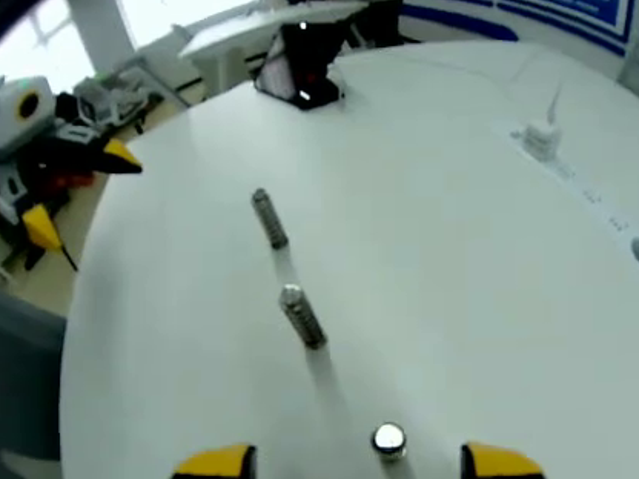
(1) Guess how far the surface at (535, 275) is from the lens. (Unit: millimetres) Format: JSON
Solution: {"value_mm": 206}
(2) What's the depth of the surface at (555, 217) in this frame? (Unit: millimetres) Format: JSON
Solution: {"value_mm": 240}
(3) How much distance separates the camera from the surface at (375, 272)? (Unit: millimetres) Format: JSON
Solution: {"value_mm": 240}
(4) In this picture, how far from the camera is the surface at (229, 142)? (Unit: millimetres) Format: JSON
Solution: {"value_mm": 453}
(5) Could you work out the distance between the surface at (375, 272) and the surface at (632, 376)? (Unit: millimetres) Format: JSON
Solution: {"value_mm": 217}
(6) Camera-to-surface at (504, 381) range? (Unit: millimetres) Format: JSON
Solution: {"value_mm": 161}
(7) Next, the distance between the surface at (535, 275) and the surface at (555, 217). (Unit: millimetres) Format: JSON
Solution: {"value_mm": 80}
